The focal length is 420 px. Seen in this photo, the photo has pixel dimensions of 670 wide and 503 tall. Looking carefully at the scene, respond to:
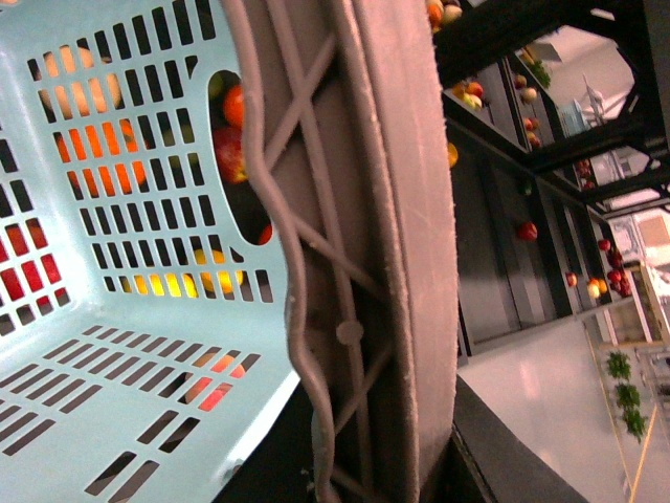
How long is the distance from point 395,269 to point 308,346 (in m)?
0.020

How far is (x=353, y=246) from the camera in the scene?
0.226 feet

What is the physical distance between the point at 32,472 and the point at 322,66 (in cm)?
24.5

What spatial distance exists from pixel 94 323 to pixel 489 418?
326 millimetres

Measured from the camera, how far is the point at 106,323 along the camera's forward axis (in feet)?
1.046

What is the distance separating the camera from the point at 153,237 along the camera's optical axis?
29.6 centimetres

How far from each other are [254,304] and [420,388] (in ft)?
0.784

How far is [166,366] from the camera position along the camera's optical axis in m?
0.268

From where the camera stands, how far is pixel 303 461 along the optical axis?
0.065 meters

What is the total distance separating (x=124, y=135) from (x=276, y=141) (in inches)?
9.61

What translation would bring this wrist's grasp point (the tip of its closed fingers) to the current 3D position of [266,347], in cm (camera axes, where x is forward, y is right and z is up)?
(17.1, -5.3, -3.9)

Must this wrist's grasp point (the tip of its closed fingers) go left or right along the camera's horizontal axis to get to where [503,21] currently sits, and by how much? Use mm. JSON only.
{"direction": "right", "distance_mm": 386}

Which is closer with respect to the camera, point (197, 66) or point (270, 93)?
point (270, 93)

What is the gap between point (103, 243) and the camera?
31.2cm

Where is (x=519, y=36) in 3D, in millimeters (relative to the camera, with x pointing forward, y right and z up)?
(1018, 457, 539)

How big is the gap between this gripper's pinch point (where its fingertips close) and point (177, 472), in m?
0.151

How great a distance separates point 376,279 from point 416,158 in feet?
0.067

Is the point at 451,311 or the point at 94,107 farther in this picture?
the point at 94,107

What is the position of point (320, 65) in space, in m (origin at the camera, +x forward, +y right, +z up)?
(0.064, -0.002, 0.029)

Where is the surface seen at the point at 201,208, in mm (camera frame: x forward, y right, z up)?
(281, -89, 32)

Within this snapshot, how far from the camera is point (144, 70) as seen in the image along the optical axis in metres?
0.255

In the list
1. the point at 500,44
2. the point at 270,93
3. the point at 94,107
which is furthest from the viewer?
the point at 500,44

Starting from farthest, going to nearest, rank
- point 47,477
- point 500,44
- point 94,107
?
point 500,44 → point 94,107 → point 47,477

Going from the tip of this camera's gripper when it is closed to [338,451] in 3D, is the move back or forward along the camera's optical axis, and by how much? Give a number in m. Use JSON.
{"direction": "back", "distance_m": 0.030}

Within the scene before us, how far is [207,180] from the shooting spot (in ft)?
0.891

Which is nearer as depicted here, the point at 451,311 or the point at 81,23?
the point at 451,311

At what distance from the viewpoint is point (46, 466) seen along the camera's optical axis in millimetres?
207
